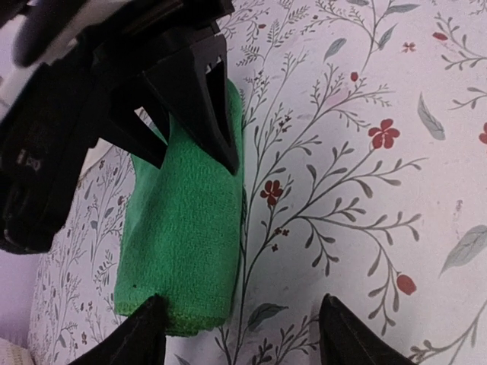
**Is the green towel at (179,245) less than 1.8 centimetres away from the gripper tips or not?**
No.

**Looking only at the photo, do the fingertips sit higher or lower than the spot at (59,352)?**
Higher.

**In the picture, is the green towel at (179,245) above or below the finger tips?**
Above.

